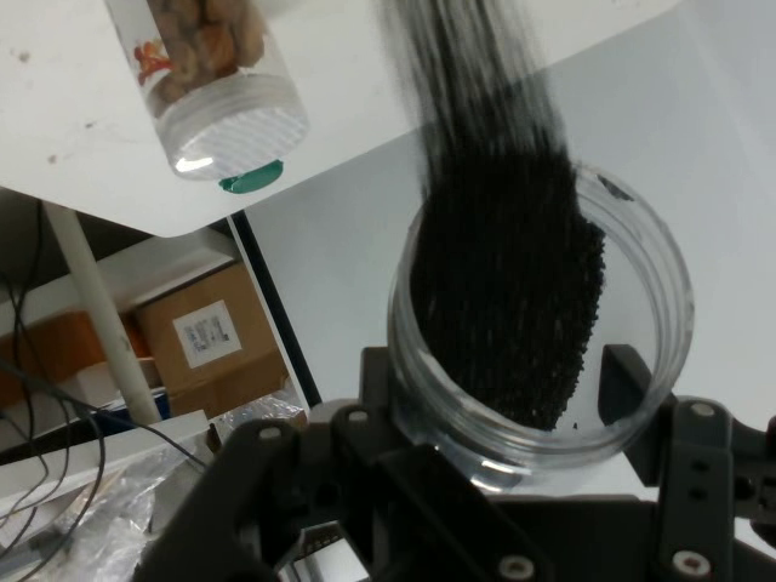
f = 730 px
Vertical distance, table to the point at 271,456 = 247 millimetres
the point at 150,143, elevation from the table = 0 millimetres
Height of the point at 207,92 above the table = 104 millimetres
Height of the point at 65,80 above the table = 0 millimetres
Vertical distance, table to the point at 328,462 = 253 millimetres
